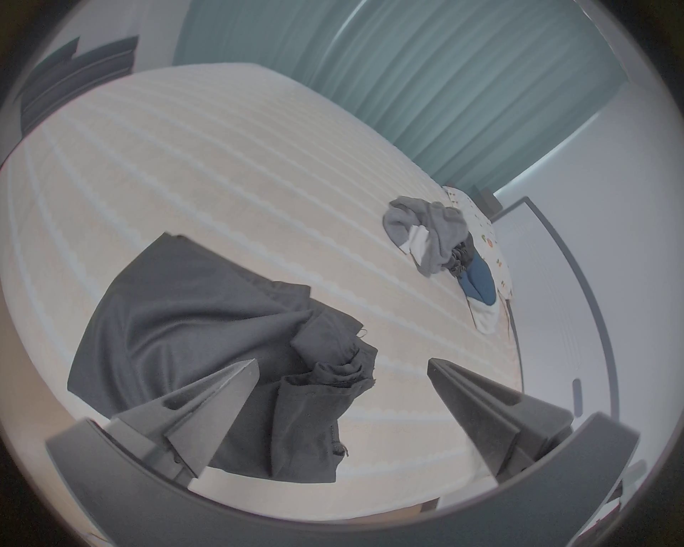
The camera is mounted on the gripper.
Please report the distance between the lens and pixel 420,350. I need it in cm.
30.0 centimetres.
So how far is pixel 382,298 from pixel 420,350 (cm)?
12.2 centimetres.
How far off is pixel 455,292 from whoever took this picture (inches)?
18.7 inches.
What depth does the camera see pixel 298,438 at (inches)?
5.4 inches.
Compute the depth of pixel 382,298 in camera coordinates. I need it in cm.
30.5 centimetres.
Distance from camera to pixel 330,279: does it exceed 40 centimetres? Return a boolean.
False
